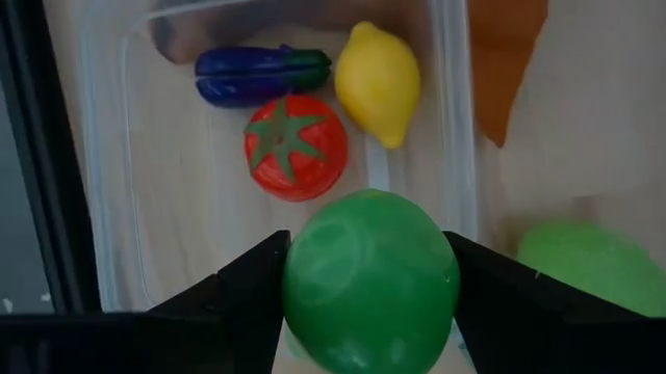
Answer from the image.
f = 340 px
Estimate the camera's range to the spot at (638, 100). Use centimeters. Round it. 18 cm
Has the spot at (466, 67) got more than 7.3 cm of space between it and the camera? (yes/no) yes
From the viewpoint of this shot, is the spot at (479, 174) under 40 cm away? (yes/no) yes
